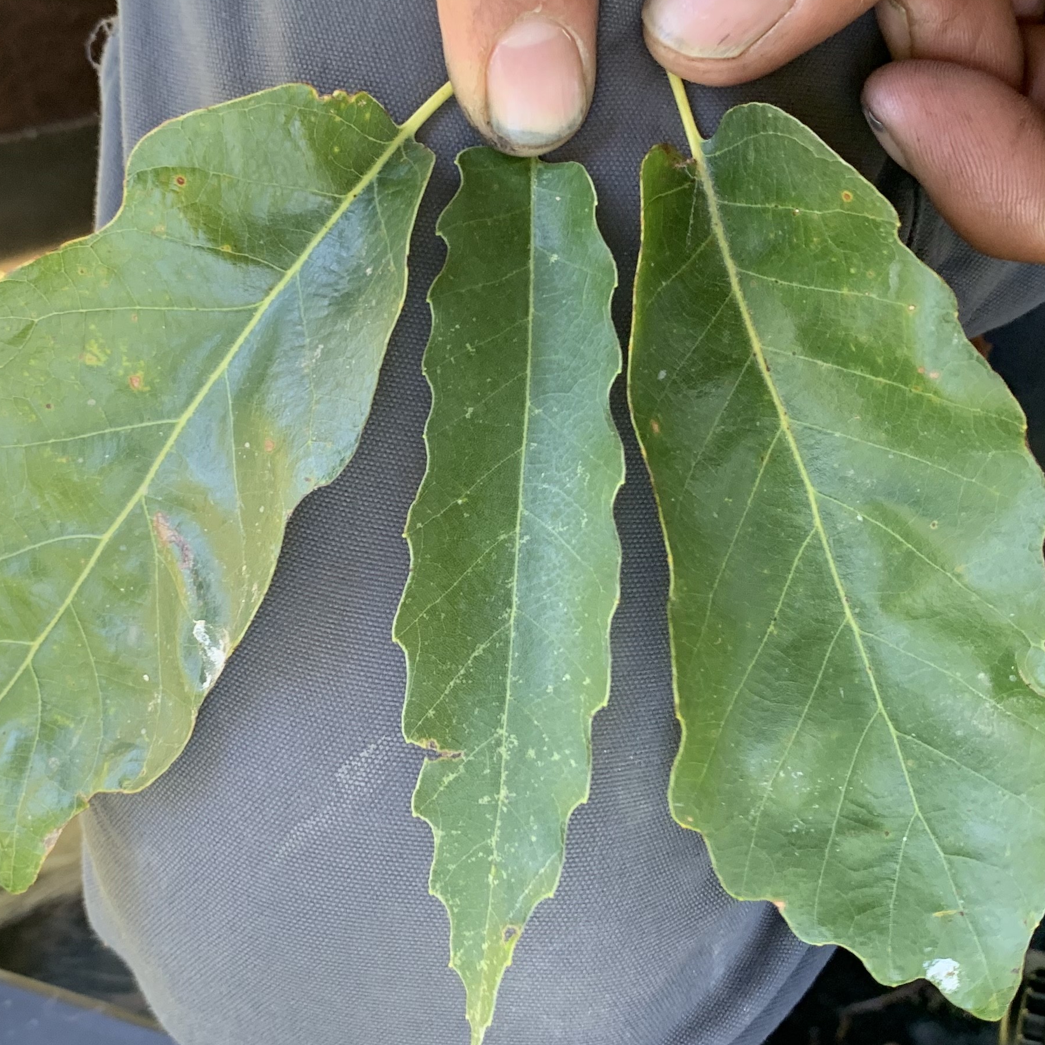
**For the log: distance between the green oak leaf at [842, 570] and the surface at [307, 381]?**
9.0 cm.

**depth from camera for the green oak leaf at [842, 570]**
31.7 cm.

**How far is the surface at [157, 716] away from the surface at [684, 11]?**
14.7 cm.

